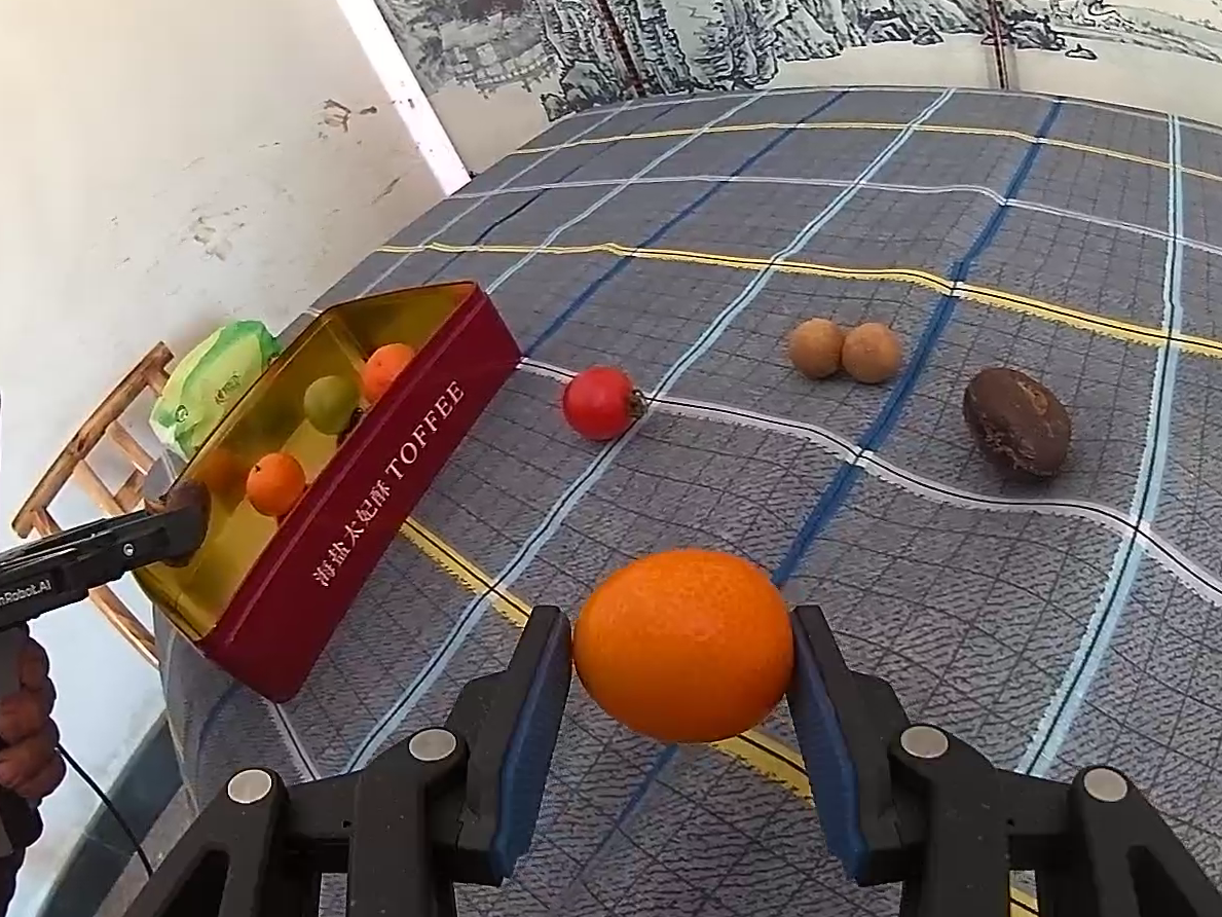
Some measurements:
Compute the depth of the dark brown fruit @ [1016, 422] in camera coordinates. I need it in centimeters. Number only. 18.0
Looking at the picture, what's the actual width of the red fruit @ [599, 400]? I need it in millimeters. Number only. 33
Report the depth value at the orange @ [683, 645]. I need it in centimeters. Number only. 10.0
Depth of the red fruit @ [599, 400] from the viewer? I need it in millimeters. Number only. 262
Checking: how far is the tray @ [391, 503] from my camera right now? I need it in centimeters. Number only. 27.9
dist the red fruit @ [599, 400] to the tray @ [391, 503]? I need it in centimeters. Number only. 11.4
